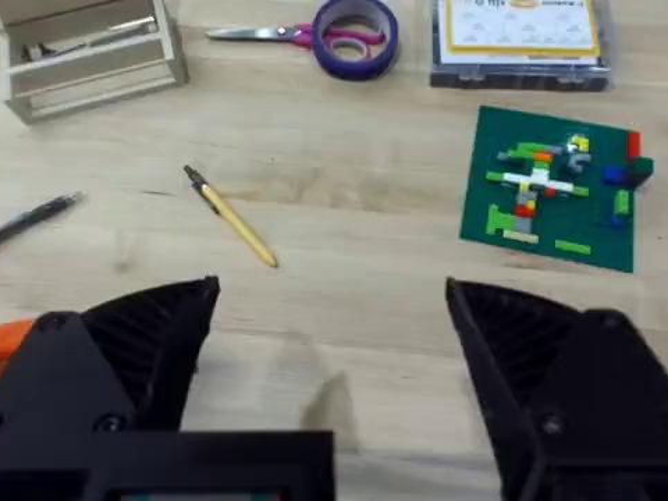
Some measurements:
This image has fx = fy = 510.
depth at the spot at pixel (629,260) (inches): 19.0
the spot at pixel (336,322)-to-spot at pixel (558,25) depth gap (inches): 3.0
the spot at pixel (486,134) distance from the spot at pixel (656,213) (inches): 7.1
camera depth of the spot at pixel (121,53) (inches): 21.8
estimated 3D distance, the spot at pixel (558,25) to the spot at pixel (359,277) (inches): 13.8
line length the spot at pixel (121,53) to the spot at pixel (336,322) (inches): 14.9
camera depth of the spot at pixel (359,277) (inches): 19.2
